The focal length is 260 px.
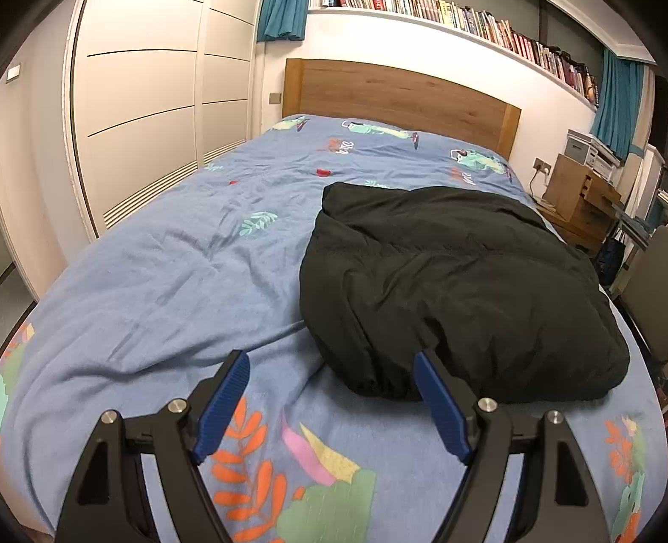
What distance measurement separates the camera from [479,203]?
325 mm

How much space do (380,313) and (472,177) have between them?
1070 mm

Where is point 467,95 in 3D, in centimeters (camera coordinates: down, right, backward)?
(-110.0, 82.2, -118.4)

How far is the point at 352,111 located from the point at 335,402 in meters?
1.623

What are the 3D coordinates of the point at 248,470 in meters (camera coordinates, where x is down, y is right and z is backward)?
(0.164, -0.071, -0.162)

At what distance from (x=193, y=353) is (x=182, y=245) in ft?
0.622

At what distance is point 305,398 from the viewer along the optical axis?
0.228m

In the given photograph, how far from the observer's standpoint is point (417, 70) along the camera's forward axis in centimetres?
118.1

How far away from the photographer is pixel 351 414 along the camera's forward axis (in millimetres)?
223

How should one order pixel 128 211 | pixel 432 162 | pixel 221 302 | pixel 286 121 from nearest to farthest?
pixel 221 302 < pixel 128 211 < pixel 432 162 < pixel 286 121

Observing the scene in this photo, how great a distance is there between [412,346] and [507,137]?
1786 mm

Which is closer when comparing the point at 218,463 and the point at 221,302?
the point at 218,463

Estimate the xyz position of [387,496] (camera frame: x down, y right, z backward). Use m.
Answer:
(0.192, 0.047, -0.158)

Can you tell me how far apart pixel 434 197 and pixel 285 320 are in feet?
0.866

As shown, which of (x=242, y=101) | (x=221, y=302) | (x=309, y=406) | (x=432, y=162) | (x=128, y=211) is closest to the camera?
(x=309, y=406)

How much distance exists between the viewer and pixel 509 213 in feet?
1.010

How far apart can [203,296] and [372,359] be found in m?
0.221

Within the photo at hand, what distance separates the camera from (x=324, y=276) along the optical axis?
0.814ft

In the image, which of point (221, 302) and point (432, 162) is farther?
point (432, 162)

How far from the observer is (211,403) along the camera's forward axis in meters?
0.071

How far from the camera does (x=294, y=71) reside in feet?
4.202

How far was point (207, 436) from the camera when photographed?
62 mm

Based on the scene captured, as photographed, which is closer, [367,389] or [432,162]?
[367,389]
